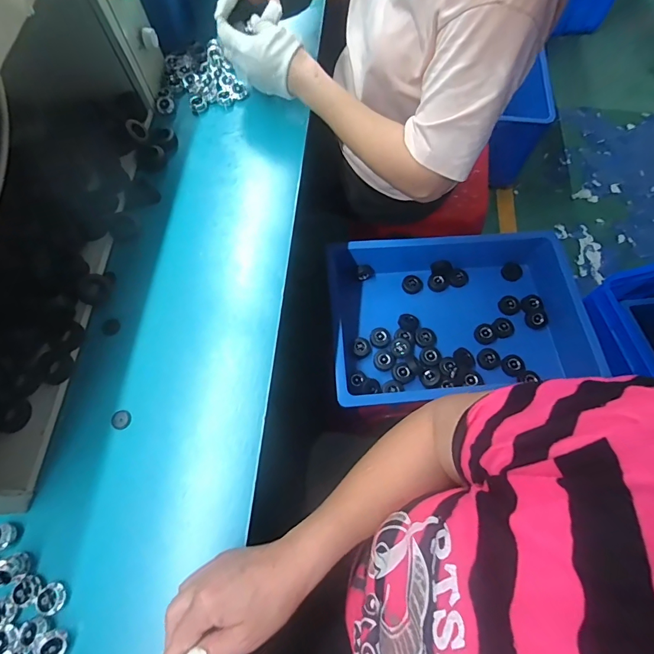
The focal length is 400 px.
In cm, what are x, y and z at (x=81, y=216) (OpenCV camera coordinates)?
(-33.3, -15.0, 53.8)

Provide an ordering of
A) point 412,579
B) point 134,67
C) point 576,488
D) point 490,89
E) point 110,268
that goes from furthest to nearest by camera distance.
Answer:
1. point 134,67
2. point 110,268
3. point 490,89
4. point 412,579
5. point 576,488

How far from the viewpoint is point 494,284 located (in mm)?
849

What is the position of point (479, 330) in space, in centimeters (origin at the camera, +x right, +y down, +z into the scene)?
(29.8, 0.8, 77.7)

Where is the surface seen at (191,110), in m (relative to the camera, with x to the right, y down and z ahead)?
(-0.221, -0.353, 0.649)

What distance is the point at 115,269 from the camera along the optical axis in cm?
52.5

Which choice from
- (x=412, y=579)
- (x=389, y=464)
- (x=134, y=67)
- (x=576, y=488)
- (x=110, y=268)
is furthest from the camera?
(x=134, y=67)

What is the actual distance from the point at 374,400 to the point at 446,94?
435 mm

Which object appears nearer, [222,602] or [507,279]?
[222,602]

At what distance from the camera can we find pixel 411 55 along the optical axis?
0.54 metres

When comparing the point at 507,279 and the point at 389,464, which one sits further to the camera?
the point at 507,279

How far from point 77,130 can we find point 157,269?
263 millimetres

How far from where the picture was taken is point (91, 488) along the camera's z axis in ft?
1.45

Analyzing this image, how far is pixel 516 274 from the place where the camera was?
850 mm

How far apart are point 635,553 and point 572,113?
2570 millimetres

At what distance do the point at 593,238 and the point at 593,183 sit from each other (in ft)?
1.15

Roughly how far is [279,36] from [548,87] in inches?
55.69

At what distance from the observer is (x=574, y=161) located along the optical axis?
1837mm

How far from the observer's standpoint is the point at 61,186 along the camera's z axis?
0.56 m

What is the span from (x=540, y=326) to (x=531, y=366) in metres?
0.09

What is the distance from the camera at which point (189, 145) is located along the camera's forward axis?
0.61m

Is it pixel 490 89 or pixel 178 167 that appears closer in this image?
pixel 490 89

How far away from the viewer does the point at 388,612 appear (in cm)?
28.3
